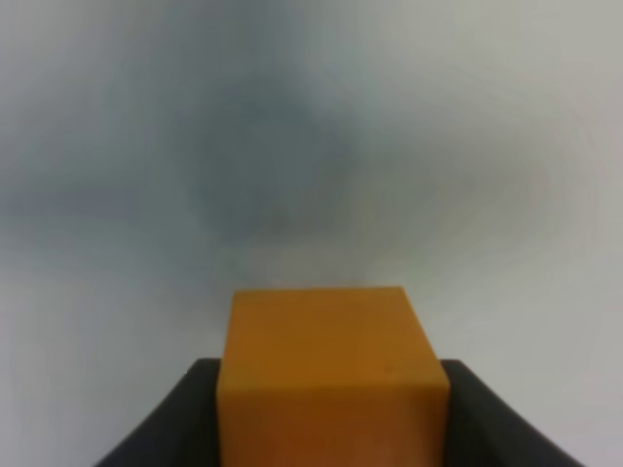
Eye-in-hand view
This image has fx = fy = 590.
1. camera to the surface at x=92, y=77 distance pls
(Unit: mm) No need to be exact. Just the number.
142
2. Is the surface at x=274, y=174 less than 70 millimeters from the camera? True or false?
false
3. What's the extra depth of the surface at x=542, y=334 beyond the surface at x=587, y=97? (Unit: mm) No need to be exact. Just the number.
34
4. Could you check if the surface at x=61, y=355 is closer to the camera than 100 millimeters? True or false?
false
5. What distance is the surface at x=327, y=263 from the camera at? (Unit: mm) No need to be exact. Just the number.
172
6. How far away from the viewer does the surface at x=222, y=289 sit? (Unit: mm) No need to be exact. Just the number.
172
